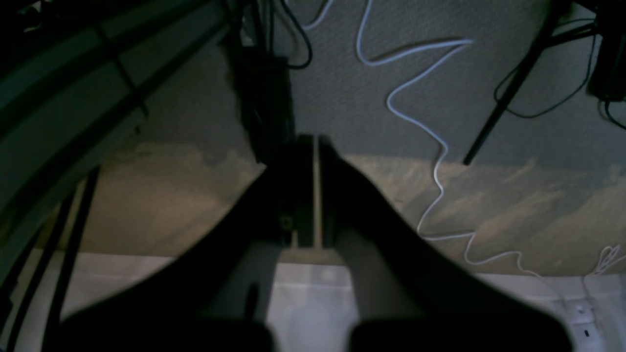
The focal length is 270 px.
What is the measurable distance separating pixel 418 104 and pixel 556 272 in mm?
987

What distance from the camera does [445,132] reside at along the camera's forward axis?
580 millimetres

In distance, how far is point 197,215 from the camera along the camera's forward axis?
715mm

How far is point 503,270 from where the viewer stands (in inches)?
38.44

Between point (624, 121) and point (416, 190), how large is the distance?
1.498ft

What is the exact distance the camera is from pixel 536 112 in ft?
1.814

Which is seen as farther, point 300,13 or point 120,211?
point 120,211

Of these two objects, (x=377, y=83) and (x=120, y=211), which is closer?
(x=377, y=83)

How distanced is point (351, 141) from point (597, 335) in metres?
1.140

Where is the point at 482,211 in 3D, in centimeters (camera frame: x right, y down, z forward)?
(47.5, 9.9, 75.3)

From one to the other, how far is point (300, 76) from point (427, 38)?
0.737 ft

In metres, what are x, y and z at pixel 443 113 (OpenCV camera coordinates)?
(0.265, -0.129, 0.548)

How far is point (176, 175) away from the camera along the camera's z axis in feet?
2.038

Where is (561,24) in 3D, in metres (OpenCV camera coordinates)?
(0.415, -0.254, 0.441)

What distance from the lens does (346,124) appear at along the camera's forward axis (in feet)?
1.836

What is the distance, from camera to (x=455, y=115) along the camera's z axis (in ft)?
1.814

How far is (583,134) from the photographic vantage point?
591 millimetres

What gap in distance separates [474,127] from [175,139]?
2.077 ft

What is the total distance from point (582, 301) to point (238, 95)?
1.374 meters

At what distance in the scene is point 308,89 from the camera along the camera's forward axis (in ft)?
1.661

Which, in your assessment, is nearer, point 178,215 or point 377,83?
point 377,83
